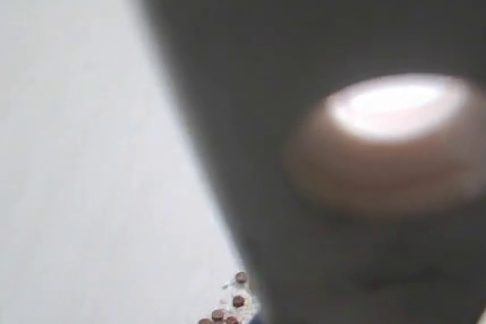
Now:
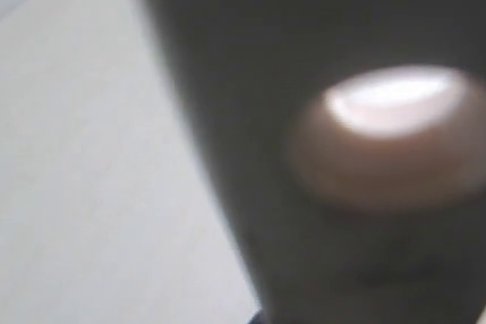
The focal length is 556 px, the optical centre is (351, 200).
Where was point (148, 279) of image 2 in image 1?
[76, 297]
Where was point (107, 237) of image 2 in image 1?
[25, 263]
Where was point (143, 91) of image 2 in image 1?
[42, 106]
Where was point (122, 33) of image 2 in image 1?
[11, 50]
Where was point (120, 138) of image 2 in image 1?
[25, 159]
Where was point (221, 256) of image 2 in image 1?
[149, 260]
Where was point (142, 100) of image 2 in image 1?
[42, 116]
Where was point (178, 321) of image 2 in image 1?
out of view
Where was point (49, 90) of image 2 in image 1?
out of view
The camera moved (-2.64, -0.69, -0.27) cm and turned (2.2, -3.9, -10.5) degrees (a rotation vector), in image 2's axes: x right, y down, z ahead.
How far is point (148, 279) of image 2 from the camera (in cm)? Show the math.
Match in image 1: (76, 297)
Lens distortion: small
Without the rotation = (76, 297) rotated by (-2.2, 3.9, 10.5) degrees = (106, 268)
Shift in x = 106 − 148 = -42 px
Pixels from centre = 106 − 351 = -245 px
Depth = (focal length × move right − pixels from centre × move ahead) ÷ shift = (556 × (-2.64) − (-245) × (-0.27)) ÷ (-42) = (-1467.84 − 66.15) ÷ (-42) = -1533.99 ÷ (-42) = 36.5 cm
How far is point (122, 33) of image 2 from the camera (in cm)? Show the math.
Match in image 1: (11, 50)
Lens distortion: too large to triangulate
Depth by eye ≈ 54.6 cm
